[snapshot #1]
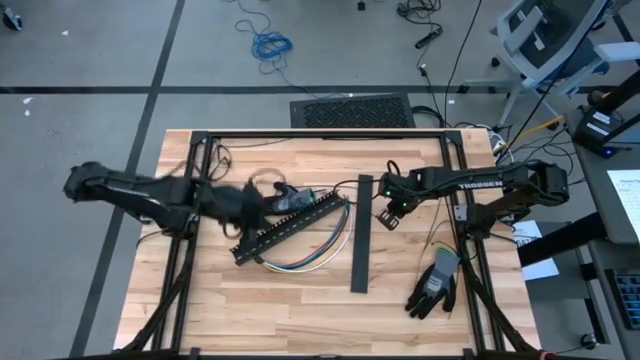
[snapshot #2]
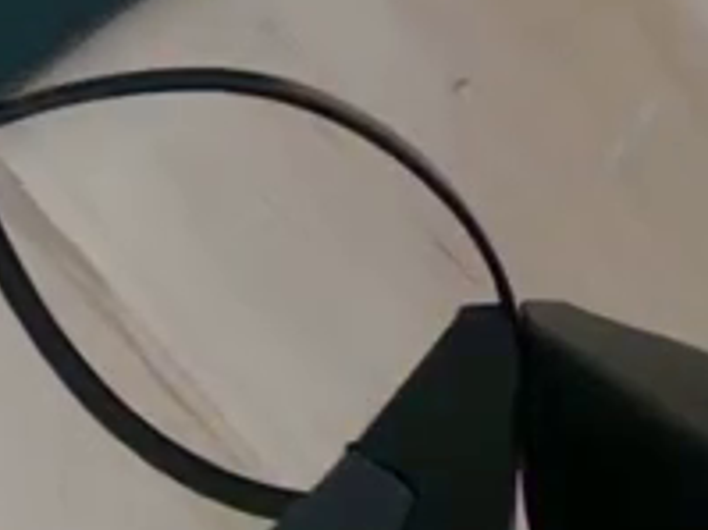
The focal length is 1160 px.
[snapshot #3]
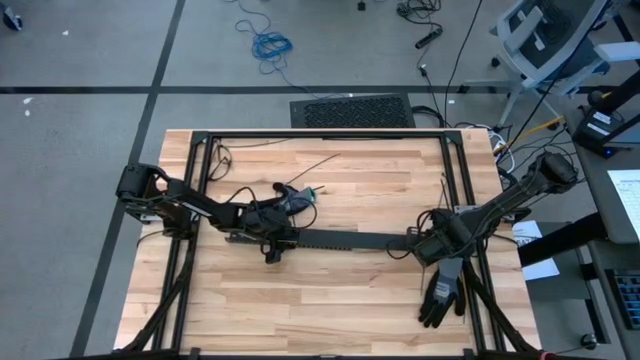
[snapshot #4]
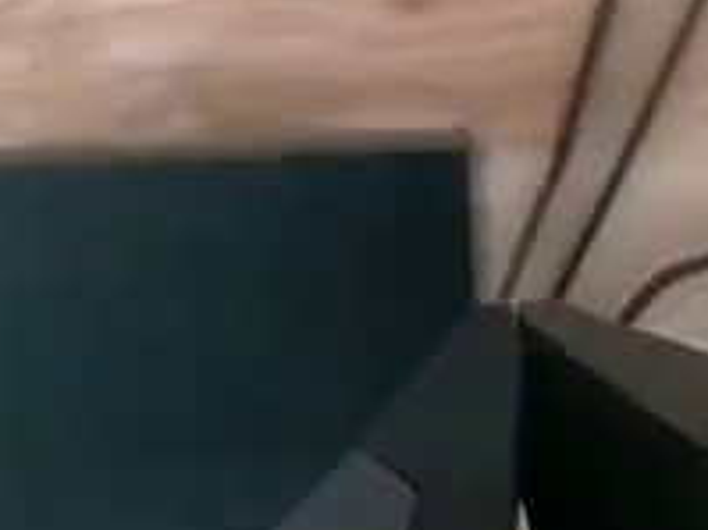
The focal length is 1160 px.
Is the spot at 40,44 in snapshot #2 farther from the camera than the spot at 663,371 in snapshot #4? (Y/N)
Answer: Y
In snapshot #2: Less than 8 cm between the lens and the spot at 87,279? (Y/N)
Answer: N
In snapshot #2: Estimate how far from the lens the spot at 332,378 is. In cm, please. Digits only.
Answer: 16.9
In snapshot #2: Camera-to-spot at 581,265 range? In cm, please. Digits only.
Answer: 16.0
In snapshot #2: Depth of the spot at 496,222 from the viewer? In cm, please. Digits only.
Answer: 16.0
